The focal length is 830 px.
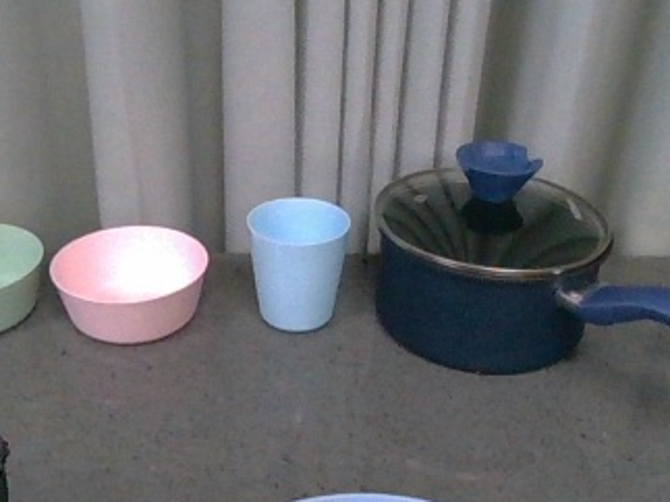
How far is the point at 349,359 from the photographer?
590mm

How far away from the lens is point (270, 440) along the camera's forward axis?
50.9cm

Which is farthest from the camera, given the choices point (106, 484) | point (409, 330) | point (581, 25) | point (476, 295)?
point (581, 25)

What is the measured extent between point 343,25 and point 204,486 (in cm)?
35.0

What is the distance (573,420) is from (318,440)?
0.552 feet

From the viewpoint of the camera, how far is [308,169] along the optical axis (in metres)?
0.686

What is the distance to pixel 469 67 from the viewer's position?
2.135 feet

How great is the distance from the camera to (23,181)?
68.6cm

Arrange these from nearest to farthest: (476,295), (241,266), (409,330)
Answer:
(476,295)
(409,330)
(241,266)

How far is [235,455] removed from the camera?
1.626ft

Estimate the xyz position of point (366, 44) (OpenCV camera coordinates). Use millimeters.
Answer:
(22, -154, 630)

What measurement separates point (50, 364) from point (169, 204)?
19.2cm

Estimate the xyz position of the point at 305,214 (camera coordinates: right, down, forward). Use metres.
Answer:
(-0.023, -0.027, 0.637)

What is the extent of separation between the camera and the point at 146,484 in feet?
1.533

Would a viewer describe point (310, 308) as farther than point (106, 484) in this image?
Yes

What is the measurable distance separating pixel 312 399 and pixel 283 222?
15.2 centimetres

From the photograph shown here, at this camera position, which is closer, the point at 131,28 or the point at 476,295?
the point at 476,295

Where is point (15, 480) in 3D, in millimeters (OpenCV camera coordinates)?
(-187, 134, 464)

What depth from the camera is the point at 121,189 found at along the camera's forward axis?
0.686 m

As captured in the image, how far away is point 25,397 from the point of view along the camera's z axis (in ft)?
1.741

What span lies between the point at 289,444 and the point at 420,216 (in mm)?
191

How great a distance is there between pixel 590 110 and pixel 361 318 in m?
0.252

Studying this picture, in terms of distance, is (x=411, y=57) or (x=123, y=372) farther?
(x=411, y=57)
